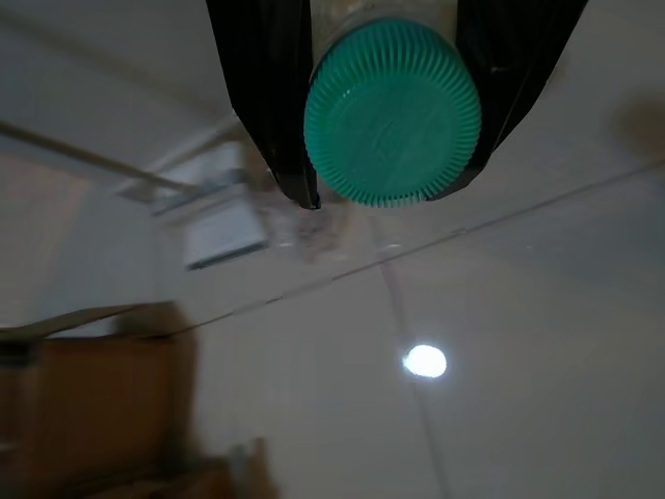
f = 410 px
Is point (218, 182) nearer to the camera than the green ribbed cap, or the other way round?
The green ribbed cap.

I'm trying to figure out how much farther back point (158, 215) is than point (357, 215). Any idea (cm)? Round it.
~13 centimeters.

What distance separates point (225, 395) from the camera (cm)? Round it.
~83 centimeters.

